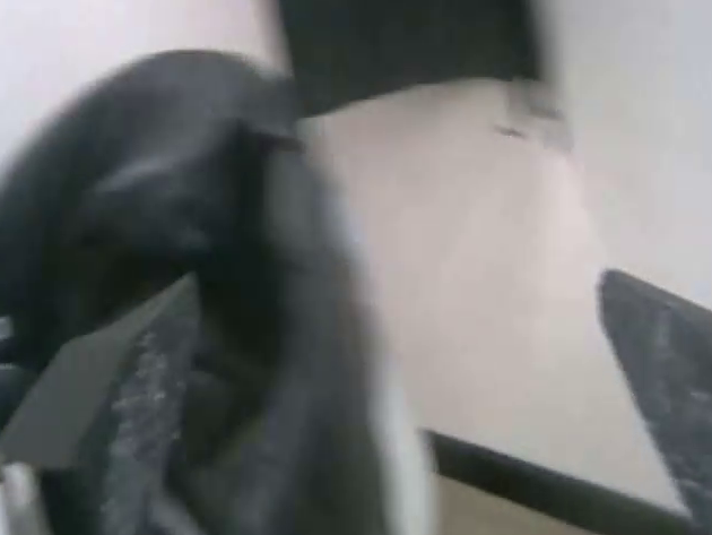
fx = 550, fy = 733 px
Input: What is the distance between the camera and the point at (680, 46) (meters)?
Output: The depth is 0.392 m.
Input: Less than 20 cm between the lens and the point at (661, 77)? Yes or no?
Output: No.
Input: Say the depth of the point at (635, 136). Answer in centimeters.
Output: Estimated at 43.6 cm.
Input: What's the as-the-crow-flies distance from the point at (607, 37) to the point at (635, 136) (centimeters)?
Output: It's about 6.6 cm.
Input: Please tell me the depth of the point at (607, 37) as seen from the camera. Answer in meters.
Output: 0.412 m or so.
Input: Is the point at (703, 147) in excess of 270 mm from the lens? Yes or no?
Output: Yes.
